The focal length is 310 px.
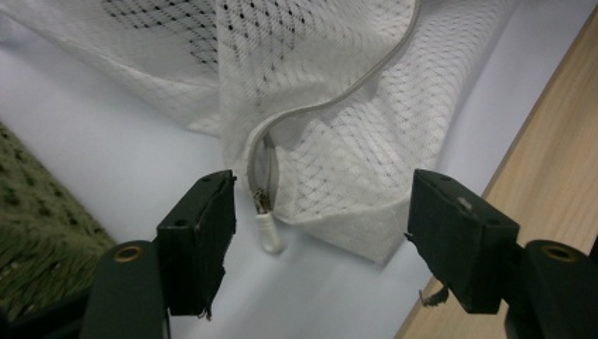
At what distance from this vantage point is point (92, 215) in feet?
0.54

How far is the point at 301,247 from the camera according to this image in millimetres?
150

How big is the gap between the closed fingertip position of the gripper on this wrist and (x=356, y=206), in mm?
33

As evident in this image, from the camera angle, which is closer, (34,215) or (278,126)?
(34,215)

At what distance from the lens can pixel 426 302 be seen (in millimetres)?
143

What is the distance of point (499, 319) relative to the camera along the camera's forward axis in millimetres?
142

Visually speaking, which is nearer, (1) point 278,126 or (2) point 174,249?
(2) point 174,249

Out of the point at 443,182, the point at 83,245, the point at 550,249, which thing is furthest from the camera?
the point at 83,245

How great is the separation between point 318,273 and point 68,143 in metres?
0.17

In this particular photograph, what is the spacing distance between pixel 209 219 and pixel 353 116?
125mm

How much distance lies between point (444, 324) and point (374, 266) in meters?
0.04

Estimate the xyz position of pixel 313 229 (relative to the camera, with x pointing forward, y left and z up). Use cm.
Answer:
(14.3, -0.7, -2.8)

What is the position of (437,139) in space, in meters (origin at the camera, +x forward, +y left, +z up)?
(0.168, -0.076, 0.017)

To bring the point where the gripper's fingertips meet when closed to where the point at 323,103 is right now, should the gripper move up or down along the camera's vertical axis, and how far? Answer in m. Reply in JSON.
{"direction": "up", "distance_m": 0.045}

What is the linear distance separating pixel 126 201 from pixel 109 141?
0.04m

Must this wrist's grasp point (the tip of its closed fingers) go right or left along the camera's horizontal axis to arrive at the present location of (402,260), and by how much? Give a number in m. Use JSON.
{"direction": "right", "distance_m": 0.039}

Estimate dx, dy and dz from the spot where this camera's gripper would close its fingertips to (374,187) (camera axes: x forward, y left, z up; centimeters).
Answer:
(4.0, -2.8, -0.1)

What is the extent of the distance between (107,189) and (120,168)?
0.01 metres

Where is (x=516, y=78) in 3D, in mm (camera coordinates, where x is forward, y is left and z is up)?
(185, -133, 56)

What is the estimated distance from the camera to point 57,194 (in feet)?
0.51

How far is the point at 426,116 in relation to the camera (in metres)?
0.18

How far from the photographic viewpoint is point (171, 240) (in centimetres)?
6.7

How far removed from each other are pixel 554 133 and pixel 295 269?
17.4 centimetres

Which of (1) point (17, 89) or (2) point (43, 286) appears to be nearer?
(2) point (43, 286)

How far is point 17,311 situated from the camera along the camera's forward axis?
104 mm

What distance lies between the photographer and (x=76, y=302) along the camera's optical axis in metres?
0.06

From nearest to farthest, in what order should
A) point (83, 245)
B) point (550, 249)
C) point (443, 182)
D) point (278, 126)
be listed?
point (550, 249)
point (443, 182)
point (83, 245)
point (278, 126)
